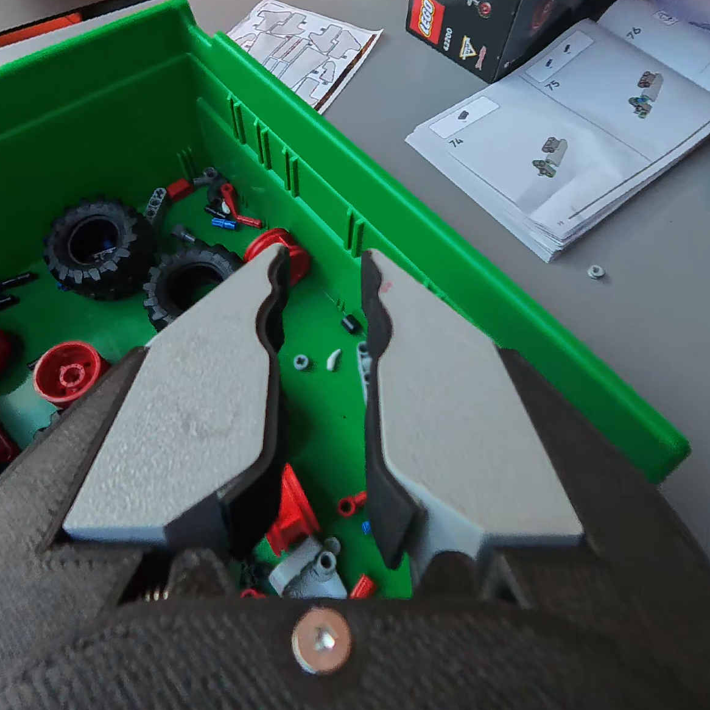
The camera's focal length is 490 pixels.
How much farther off is the spot at pixel [330, 3] than the spot at pixel [478, 34]? Reply in plain English.

Along the optical axis, the spot at pixel [330, 3] is offset behind the spot at pixel [478, 34] by 0.05 m.

Give me the depth of the spot at pixel [44, 299]. Reply in plain English.

From the lens, the spot at pixel [44, 299] is about 0.26 m away.

What is the distance between the camera and the spot at pixel [527, 354]? Reply in plain English.

The spot at pixel [527, 354] appears at a camera distance of 0.17 m.

Quick one: the spot at pixel [522, 106] nearer the lens than the spot at pixel [588, 556]?

No

What distance is the spot at pixel [122, 669] from the camera at? Reply in plain English.

The camera's distance to the spot at pixel [122, 669] comes out to 0.05 m.

The spot at pixel [522, 106] from the spot at pixel [527, 354], distance? Reply in plain English.

Between the spot at pixel [522, 106] and the spot at pixel [527, 354], the distance is 0.25 m.

